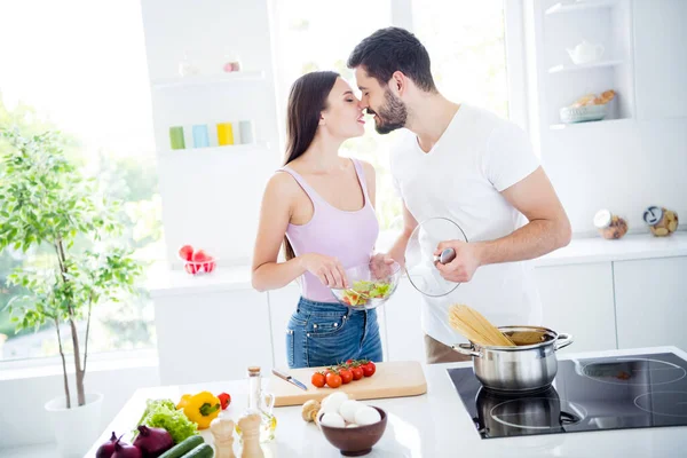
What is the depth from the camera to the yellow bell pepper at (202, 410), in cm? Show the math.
Edge pixels: (181, 396), (210, 425)
True size across the view ≈ 9.2 cm
Size in the image = √((210 - 181)² + (425 - 396)²) = 41 px
Focal length ≈ 690 px
Depth = focal length × true size / size in the image = 690 × 9.2 / 41 = 154.8 cm
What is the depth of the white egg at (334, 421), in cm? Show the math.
Edge pixels: (320, 420), (345, 423)
True size across the view ≈ 5.0 cm
Size in the image = √((345 - 320)² + (423 - 420)²) = 25 px
Depth = focal length × true size / size in the image = 690 × 5.0 / 25 = 138.0 cm
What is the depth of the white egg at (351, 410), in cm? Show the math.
Edge pixels: (358, 401), (347, 423)
True size across the view ≈ 4.8 cm
Size in the image = √((358 - 347)² + (423 - 401)²) = 25 px
Depth = focal length × true size / size in the image = 690 × 4.8 / 25 = 132.5 cm
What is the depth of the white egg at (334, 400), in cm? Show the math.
Edge pixels: (341, 391), (323, 413)
True size across the view ≈ 5.8 cm
Size in the image = √((341 - 323)² + (413 - 391)²) = 28 px
Depth = focal length × true size / size in the image = 690 × 5.8 / 28 = 142.9 cm
